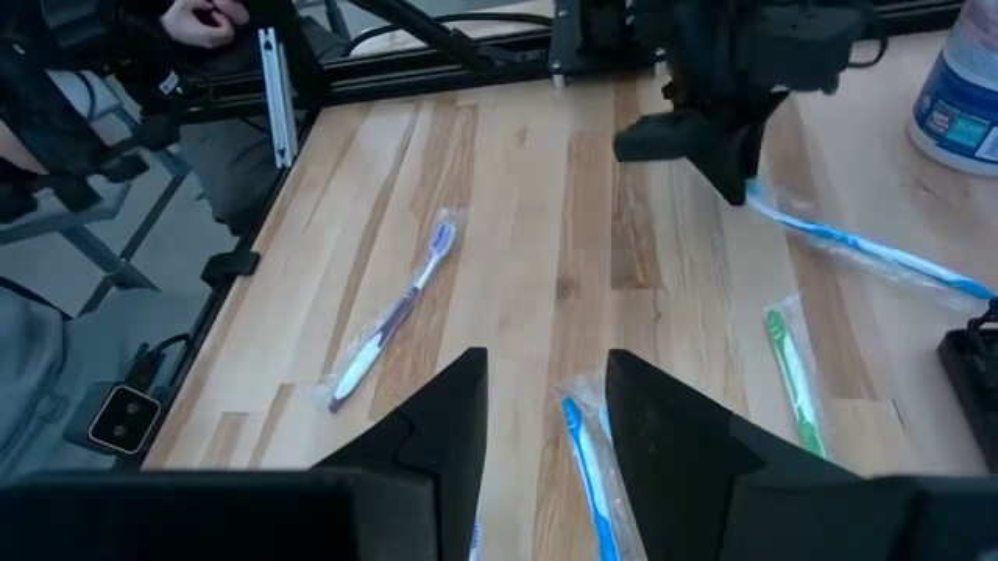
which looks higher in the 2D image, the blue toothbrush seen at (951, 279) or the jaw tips the blue toothbrush seen at (951, 279)
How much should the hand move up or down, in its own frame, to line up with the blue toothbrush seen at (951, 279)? down 6 centimeters
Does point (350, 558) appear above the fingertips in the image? no
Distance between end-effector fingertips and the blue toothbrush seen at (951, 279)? 37 centimeters
